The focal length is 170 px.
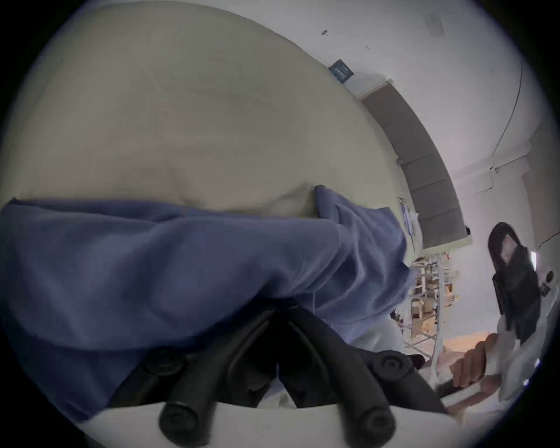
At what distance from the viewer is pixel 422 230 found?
66.6cm

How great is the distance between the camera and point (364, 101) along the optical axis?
87.6cm

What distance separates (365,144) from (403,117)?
2.406 ft

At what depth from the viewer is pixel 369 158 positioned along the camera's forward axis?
1.237ft

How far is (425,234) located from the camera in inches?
25.67

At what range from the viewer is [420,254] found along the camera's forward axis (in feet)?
2.142

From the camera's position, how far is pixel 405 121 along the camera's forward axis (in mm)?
689

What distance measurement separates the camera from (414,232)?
2.032 feet

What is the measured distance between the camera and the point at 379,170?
0.416 metres

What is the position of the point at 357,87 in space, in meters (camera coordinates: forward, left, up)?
(0.857, -0.567, 1.014)

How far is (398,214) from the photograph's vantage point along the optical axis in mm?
469

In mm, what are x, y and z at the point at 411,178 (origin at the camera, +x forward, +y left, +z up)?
(706, -726, 260)

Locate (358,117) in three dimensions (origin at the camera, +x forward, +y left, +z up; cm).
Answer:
(49.5, -29.4, 40.6)
